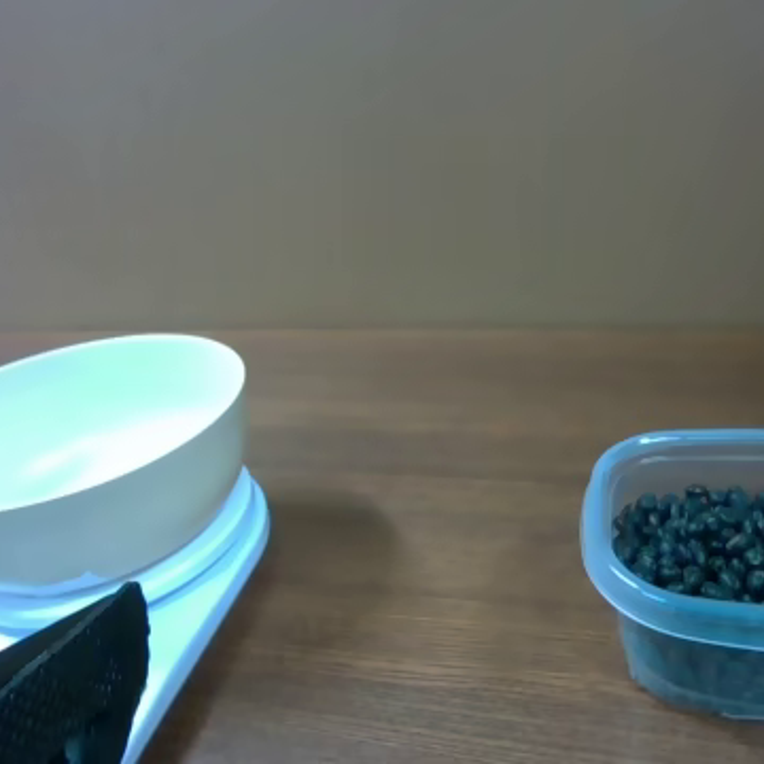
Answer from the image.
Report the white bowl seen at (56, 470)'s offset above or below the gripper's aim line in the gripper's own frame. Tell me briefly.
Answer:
Go 13.4 cm down.
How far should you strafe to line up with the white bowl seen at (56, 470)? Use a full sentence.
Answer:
I need to move sideways to line up with the white bowl seen at (56, 470), and the move is 24.1 cm to the left.
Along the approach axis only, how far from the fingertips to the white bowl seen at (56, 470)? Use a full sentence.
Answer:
Only counting the approach direction, the white bowl seen at (56, 470) is forward of the fingertip plane by 25.5 cm.
